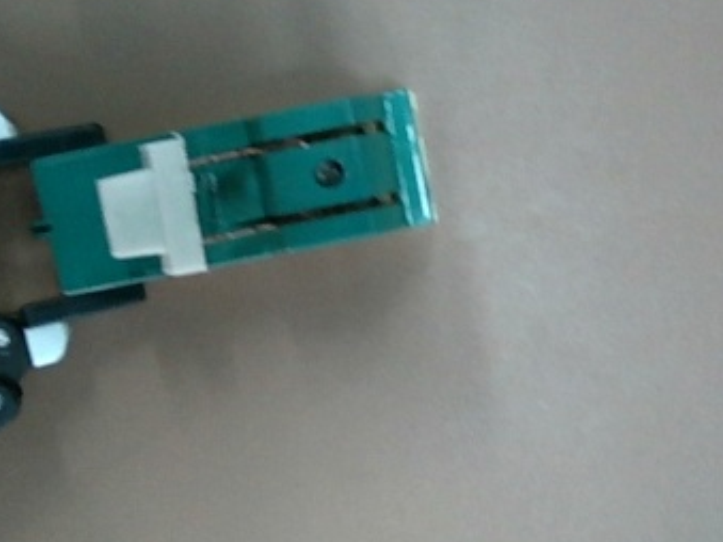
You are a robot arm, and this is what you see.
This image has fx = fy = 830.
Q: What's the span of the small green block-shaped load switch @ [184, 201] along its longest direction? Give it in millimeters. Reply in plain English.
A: The overall length of the small green block-shaped load switch @ [184, 201] works out to 123 millimeters.
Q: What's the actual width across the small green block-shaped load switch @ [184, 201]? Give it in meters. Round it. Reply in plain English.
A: The physical width of the small green block-shaped load switch @ [184, 201] comes out to 0.04 meters.
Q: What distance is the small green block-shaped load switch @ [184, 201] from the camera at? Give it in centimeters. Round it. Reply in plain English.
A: Relative to the camera, the small green block-shaped load switch @ [184, 201] sits at a depth of 23 centimeters.
